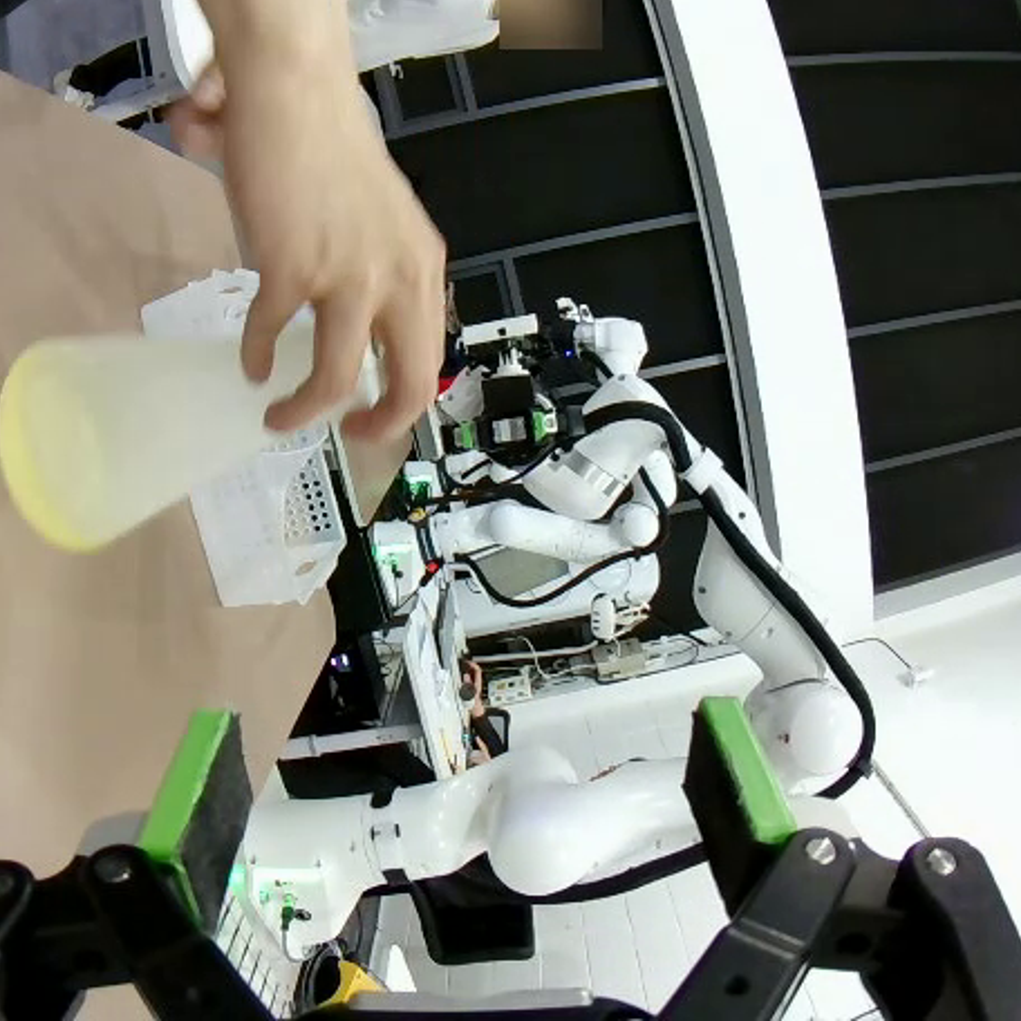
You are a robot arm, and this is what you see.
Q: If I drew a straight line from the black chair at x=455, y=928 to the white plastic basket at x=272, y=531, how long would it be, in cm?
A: Approx. 233.6 cm
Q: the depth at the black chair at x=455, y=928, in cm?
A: Approx. 249.1 cm
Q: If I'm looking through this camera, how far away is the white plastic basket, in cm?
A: Approx. 65.1 cm
